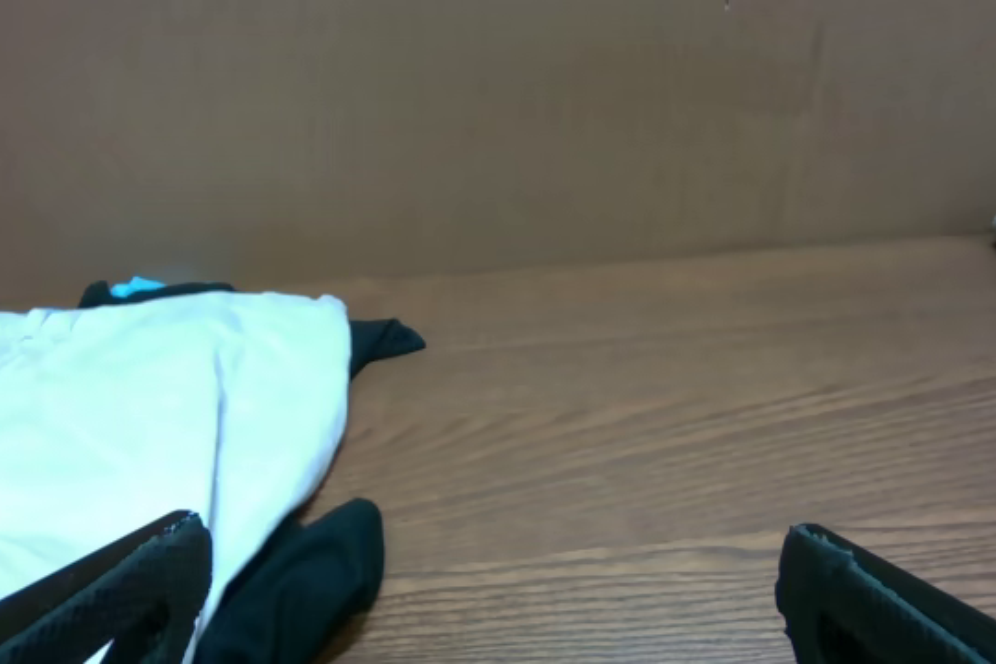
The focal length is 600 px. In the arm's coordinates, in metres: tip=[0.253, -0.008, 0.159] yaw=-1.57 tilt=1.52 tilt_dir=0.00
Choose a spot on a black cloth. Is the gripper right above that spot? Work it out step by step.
Black cloth: pixel (305, 583)
Spot straight below the gripper: below the picture
Gap right in the picture ≈ -0.082 m
Gap up in the picture ≈ 0.099 m
Picture right, in the arm's axes = (cos(yaw), sin(yaw)) = (cos(-1.57), sin(-1.57)) = (0.001, -1.000)
Picture up, in the arm's axes = (-sin(yaw), cos(yaw)) = (1.000, 0.001)
Move = gap right × picture right + gap up × picture up = -0.082 × (0.001, -1.000) + 0.099 × (1.000, 0.001) = (0.099, 0.082) m
Target = tip + move = (0.253, -0.008) + (0.099, 0.082) = (0.352, 0.074) m
Distance to move = √(0.099² + 0.082²) = 0.129 m
Lined up (within 0.02 m)? 0.129 ≥ 0.02, so no
